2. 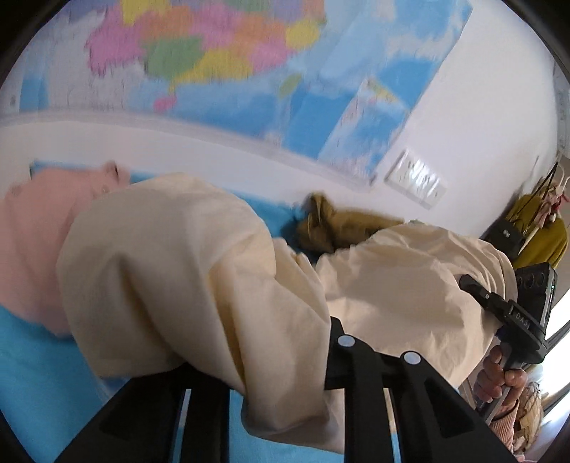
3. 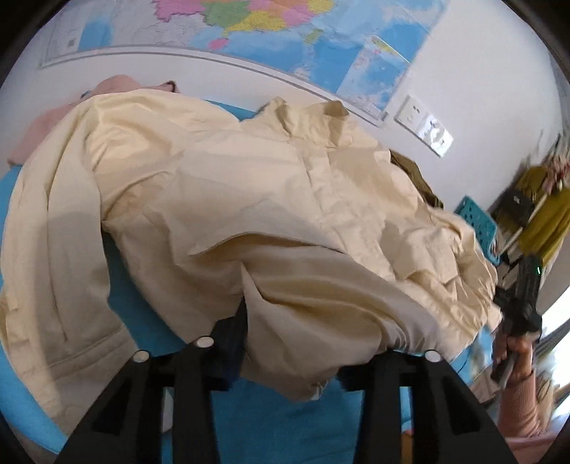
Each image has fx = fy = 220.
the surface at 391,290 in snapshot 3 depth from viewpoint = 9.0cm.
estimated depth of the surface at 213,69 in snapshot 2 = 23.1cm.
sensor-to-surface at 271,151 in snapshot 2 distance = 35.6cm.
